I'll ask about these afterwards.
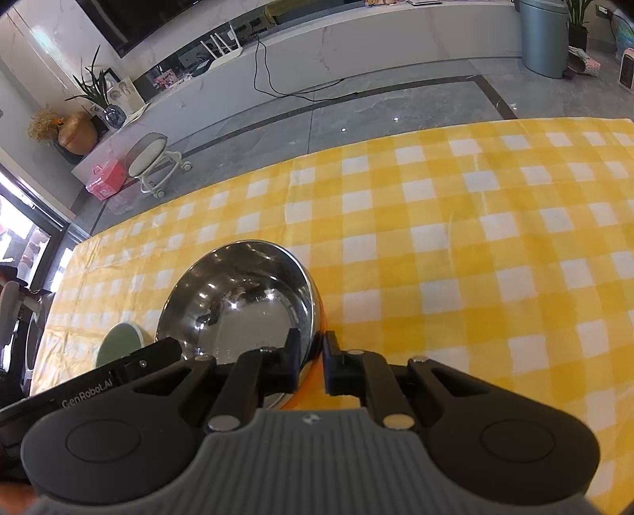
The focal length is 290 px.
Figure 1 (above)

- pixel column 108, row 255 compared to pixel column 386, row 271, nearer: pixel column 386, row 271
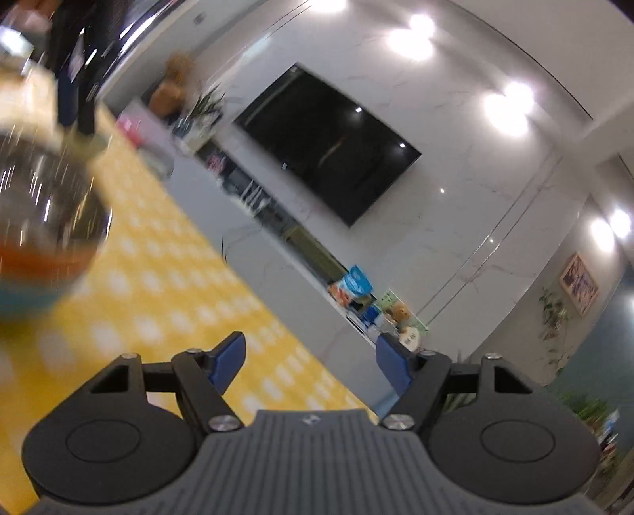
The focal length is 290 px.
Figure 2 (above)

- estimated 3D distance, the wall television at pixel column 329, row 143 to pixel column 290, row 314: 1093 mm
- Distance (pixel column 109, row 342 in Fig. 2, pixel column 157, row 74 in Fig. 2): 2902 mm
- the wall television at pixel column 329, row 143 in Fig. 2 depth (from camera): 1796 mm
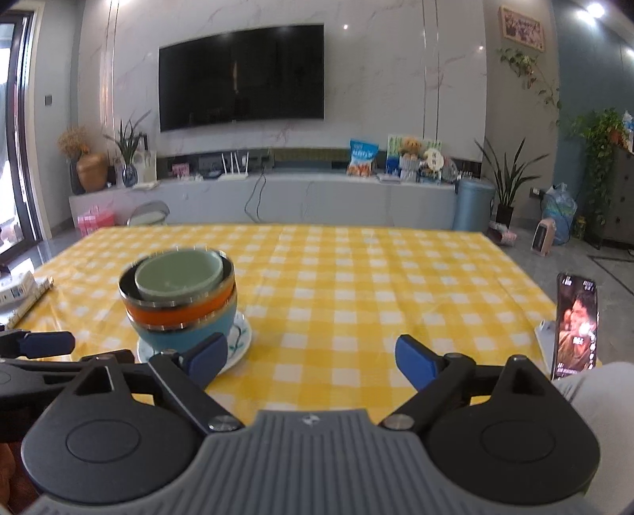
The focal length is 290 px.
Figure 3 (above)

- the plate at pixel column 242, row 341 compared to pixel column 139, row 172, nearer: the plate at pixel column 242, row 341
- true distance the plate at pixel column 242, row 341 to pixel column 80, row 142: 2603 mm
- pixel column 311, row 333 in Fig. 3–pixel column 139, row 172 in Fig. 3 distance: 2185 mm
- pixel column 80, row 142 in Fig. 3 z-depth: 1749 mm
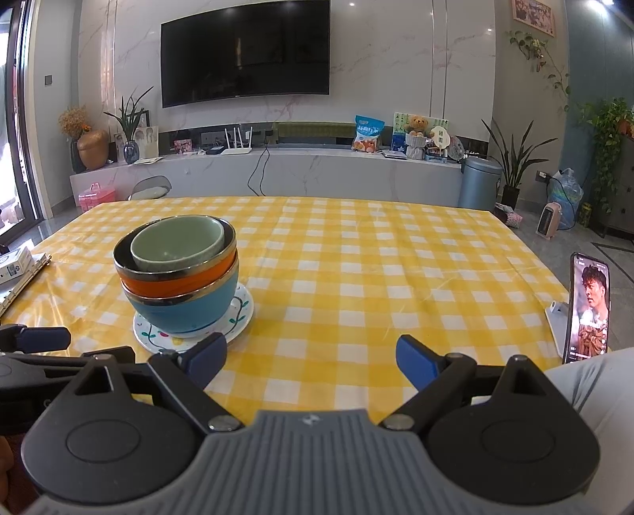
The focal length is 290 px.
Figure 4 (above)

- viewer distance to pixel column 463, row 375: 77 mm
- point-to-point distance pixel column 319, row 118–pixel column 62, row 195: 2308 mm
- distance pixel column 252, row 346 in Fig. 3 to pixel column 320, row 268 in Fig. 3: 221 mm
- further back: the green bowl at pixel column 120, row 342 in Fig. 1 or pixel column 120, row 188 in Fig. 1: pixel column 120, row 188 in Fig. 1
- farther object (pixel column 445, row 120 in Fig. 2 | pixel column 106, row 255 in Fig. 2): pixel column 445, row 120 in Fig. 2
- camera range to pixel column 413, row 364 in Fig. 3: 109 mm
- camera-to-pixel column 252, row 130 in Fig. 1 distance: 1244 mm
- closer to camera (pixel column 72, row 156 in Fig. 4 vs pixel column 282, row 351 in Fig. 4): pixel column 282, row 351 in Fig. 4
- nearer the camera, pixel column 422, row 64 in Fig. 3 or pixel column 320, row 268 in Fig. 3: pixel column 320, row 268 in Fig. 3
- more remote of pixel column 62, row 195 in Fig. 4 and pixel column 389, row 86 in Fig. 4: pixel column 62, row 195 in Fig. 4
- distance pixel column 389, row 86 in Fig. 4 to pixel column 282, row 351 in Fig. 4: 1882 mm
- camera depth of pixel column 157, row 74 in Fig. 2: 2039 mm
